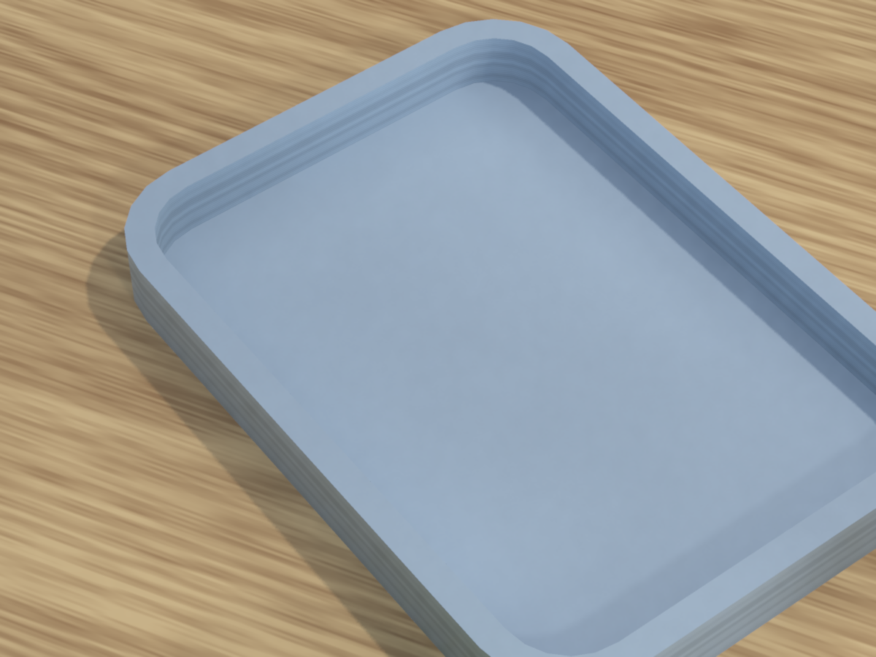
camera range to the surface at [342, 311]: 60 cm.
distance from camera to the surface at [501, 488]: 56 cm.
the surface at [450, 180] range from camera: 62 cm.
